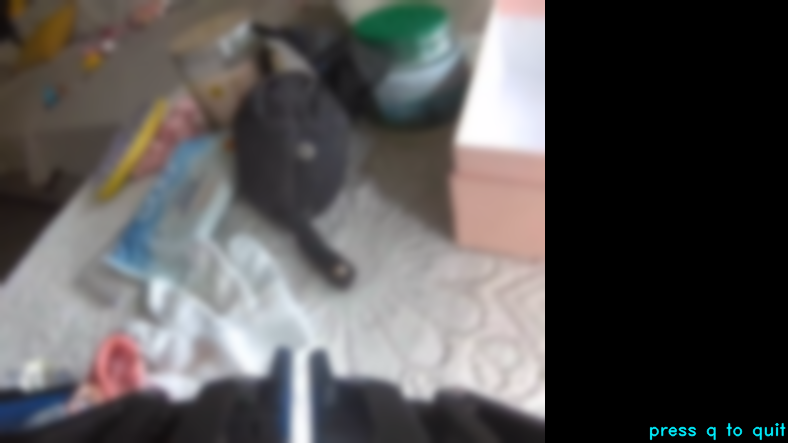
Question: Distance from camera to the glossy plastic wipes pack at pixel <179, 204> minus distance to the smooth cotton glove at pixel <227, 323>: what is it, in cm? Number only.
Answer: 7.8

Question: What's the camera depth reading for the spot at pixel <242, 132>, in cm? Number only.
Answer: 25.2

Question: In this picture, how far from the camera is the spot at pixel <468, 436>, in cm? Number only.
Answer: 6.4

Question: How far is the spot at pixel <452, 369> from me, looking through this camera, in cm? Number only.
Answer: 18.0

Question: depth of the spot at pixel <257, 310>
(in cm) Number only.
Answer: 23.7

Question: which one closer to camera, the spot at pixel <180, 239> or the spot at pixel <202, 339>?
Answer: spot at pixel <202, 339>

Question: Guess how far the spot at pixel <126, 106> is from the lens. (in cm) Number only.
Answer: 82.7

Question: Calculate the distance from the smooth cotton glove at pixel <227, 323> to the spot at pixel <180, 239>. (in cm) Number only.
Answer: 7.9

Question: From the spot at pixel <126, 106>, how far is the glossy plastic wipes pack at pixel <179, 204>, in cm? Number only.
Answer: 59.9

